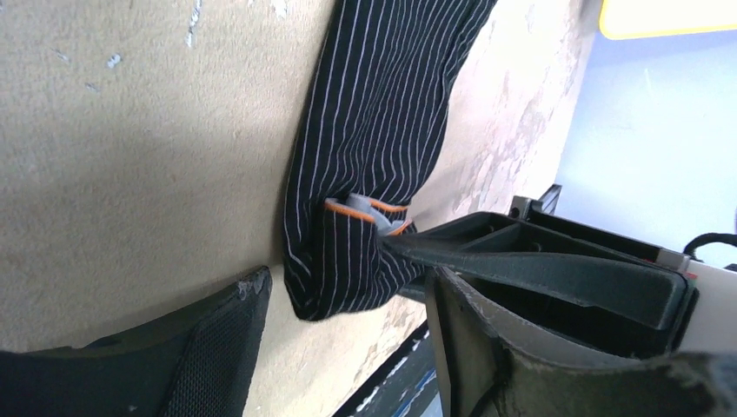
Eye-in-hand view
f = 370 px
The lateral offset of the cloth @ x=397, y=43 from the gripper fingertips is 1.8 cm right.
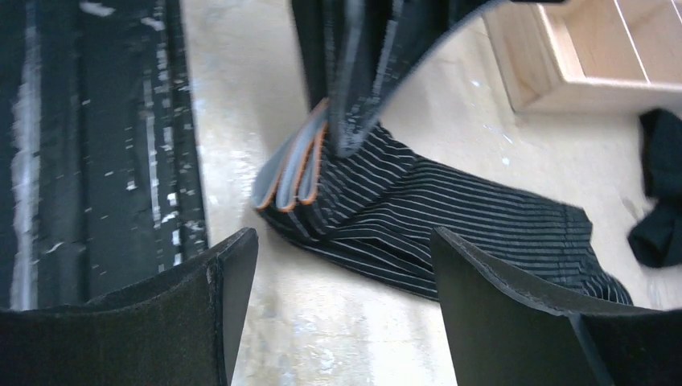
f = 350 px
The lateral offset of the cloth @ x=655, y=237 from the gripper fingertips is 27.1 cm right.
